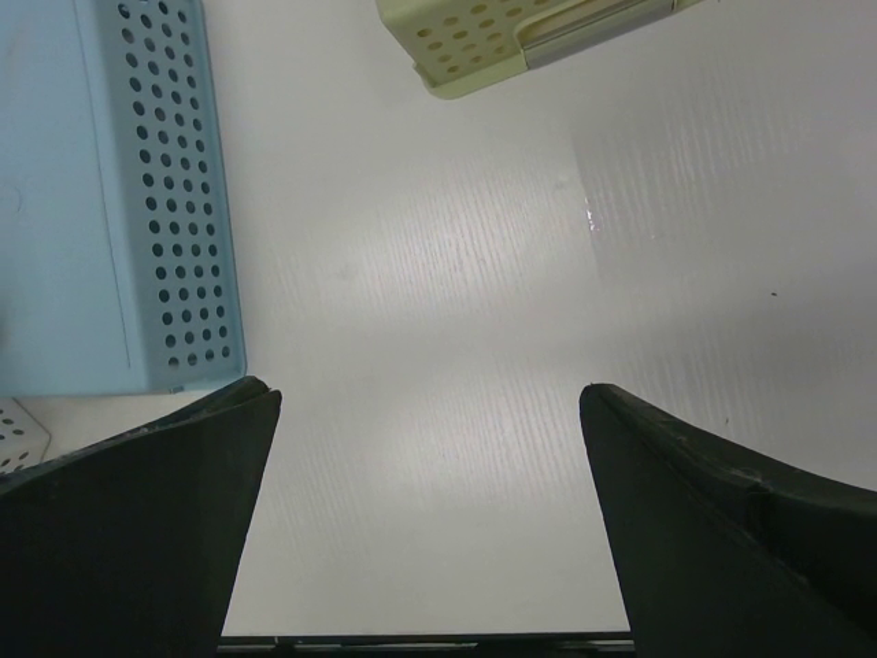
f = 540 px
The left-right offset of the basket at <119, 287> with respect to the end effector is 19.3 centimeters to the left.
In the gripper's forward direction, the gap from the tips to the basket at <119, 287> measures 14.8 centimeters.
